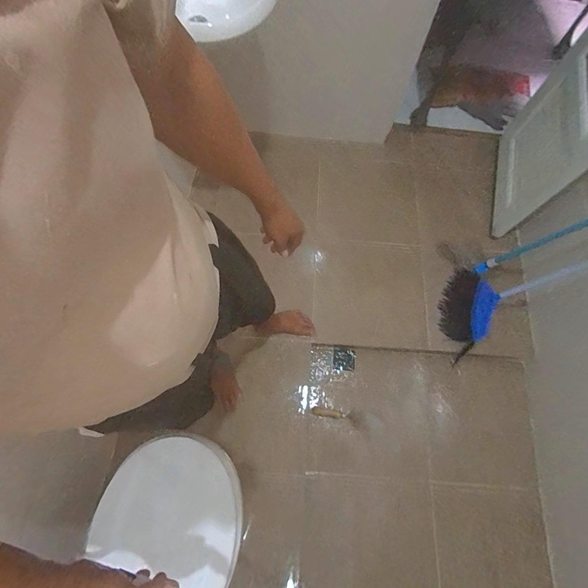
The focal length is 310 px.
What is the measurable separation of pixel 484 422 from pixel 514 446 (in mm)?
130

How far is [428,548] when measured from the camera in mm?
1090

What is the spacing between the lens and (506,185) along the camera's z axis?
1607mm

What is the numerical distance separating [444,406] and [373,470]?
406 millimetres

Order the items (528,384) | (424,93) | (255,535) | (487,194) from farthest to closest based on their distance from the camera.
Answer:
(424,93)
(487,194)
(528,384)
(255,535)

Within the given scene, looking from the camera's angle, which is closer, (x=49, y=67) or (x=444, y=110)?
(x=49, y=67)

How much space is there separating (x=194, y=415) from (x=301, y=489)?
0.552m

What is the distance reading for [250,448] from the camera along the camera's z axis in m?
1.208

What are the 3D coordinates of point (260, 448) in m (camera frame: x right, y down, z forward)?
(-0.132, 0.601, 1.218)

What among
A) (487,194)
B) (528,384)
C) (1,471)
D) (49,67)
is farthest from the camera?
(487,194)

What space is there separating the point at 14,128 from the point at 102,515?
905mm

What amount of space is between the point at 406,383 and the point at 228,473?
85.9 centimetres

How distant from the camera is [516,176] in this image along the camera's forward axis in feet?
5.191

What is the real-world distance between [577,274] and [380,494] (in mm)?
1162

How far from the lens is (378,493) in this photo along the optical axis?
118.4 cm

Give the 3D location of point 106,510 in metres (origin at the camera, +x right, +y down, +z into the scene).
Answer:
(-0.443, 0.513, 0.741)

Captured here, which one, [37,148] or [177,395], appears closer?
[37,148]

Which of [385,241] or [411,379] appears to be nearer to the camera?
[411,379]

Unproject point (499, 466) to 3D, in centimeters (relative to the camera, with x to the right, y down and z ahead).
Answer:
(81.3, 68.4, 123.9)

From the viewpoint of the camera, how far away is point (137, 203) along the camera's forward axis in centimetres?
21.8

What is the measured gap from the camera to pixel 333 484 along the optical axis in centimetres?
120.0

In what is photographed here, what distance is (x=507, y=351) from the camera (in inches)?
55.08

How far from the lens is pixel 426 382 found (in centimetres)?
136.3
